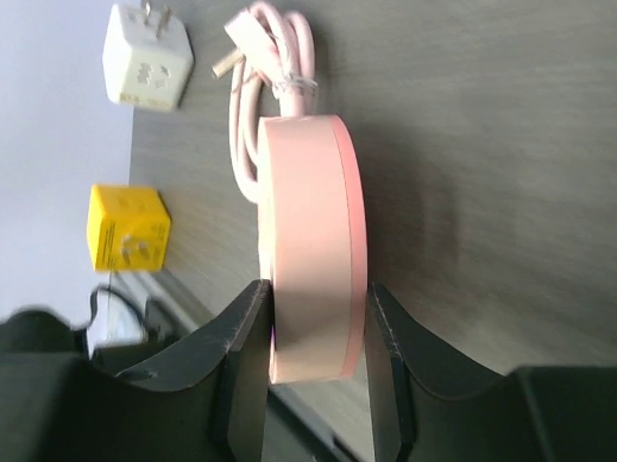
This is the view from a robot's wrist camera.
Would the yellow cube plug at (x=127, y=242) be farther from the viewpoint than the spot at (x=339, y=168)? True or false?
true
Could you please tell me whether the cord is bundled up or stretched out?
The cord is looped and bundled up.
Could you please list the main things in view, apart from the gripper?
Pink object with cord, white cube, yellow cube
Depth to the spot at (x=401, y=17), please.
The camera is 18.3 centimeters from the spot at (x=401, y=17).
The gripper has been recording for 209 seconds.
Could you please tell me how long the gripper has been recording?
It has been recording for 209 seconds.
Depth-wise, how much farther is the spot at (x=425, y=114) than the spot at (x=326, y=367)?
Around 2.3 centimeters, I think.
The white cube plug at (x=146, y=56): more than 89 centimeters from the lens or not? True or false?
false
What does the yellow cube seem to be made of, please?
It seems to be made of plastic.
